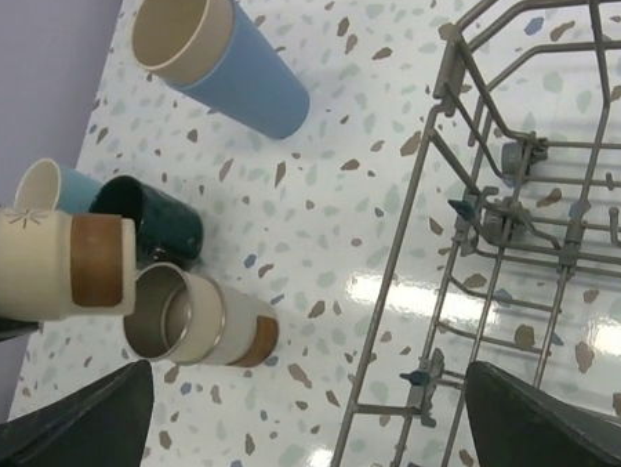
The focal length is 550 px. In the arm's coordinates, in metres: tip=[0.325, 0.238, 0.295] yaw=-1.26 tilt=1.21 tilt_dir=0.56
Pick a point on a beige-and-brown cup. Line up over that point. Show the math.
Beige-and-brown cup: pixel (55, 265)
Where the gripper would land: (526, 423)
Error right in the picture ~ -0.210 m
Error up in the picture ~ 0.085 m
Picture right, in the arm's axes = (cos(yaw), sin(yaw)) = (cos(-1.26), sin(-1.26)) = (0.306, -0.952)
Picture up, in the arm's axes = (-sin(yaw), cos(yaw)) = (0.952, 0.306)
Move = error right * picture right + error up * picture up = -0.210 * (0.306, -0.952) + 0.085 * (0.952, 0.306) = (0.017, 0.226) m
Goal = tip + move = (0.325, 0.238) + (0.017, 0.226) = (0.342, 0.464) m
Length of the move = sqrt(0.017**2 + 0.226**2) = 0.227 m
Lined up already (within 0.02 m)? 0.227 >= 0.02, so no
